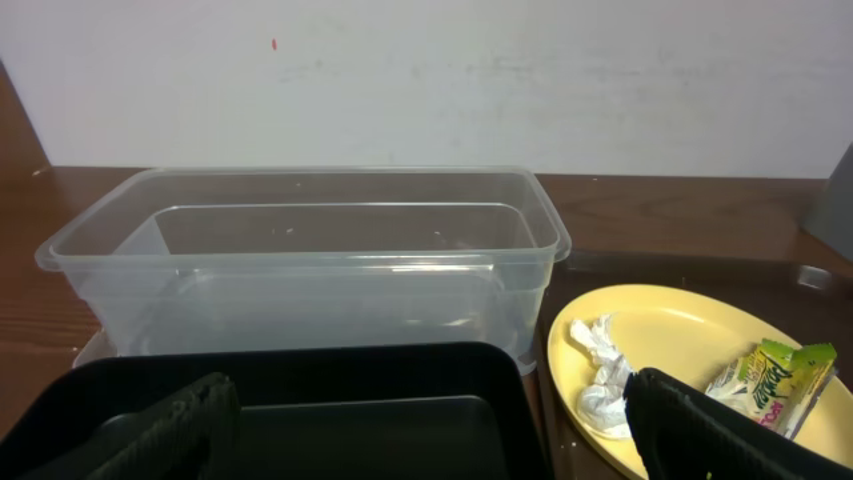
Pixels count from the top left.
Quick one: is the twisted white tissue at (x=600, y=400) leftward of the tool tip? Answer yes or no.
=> No.
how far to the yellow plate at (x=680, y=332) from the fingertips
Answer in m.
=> 0.314 m away.
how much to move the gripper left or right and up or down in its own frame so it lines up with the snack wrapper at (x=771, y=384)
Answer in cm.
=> The in-plane displacement from the gripper axis to the snack wrapper at (x=771, y=384) amounts to 22.5 cm to the right and 13.6 cm down.
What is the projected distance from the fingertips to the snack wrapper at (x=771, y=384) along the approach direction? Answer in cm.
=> I'd say 14.1 cm.
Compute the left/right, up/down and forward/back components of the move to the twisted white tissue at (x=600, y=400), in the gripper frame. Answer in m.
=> Move 0.103 m to the right, 0.128 m down and 0.120 m forward.
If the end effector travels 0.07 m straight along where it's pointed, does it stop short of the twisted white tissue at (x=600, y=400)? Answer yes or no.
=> Yes.
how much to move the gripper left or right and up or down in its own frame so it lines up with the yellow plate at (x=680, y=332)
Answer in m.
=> In the tool frame, pointing the fingers straight at the yellow plate at (x=680, y=332) calls for a shift of 0.197 m to the right and 0.141 m down.
